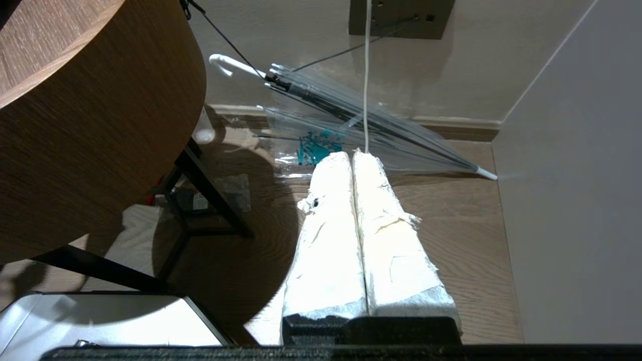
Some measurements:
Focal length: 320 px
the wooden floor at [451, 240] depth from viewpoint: 72.1cm.
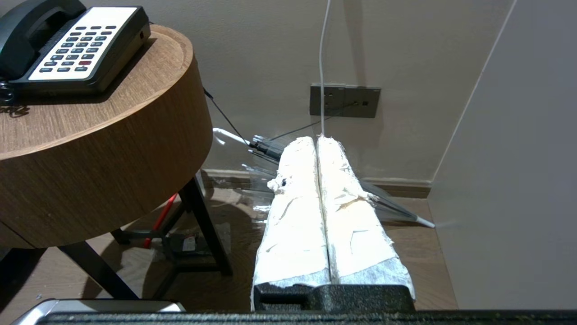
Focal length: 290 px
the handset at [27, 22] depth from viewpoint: 38.0cm.
